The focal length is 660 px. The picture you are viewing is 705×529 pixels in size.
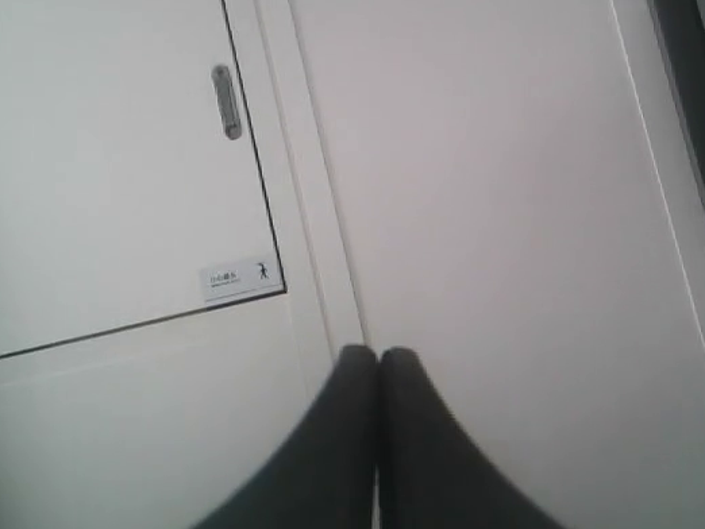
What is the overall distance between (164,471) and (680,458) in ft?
2.982

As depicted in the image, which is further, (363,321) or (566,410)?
(363,321)

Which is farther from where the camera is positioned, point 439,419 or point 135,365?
point 135,365

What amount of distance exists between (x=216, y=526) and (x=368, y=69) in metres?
1.235

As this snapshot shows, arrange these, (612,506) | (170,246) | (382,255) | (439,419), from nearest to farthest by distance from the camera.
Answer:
(439,419)
(612,506)
(382,255)
(170,246)

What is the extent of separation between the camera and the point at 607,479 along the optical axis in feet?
3.548

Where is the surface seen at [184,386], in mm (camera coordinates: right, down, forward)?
(-319, 231, 1305)

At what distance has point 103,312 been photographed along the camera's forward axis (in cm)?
133.2

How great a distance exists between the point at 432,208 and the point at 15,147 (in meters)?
0.839

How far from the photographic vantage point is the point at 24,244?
1.352 meters

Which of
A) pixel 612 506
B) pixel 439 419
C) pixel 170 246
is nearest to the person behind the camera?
pixel 439 419

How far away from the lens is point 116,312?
4.357 feet

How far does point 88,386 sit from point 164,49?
0.675 m

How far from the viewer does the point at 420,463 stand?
0.081m

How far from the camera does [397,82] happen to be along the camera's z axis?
122.7 centimetres

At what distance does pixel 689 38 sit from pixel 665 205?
0.951 feet

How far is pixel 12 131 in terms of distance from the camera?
1350 mm

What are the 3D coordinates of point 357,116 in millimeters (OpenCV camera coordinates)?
(9, -279, 1241)

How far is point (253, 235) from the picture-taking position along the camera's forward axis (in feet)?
4.189

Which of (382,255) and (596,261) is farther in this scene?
(382,255)

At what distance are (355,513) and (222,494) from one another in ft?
4.260

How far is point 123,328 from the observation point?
52.24 inches

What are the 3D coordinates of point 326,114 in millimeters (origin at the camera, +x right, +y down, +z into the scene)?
(-50, -286, 1252)
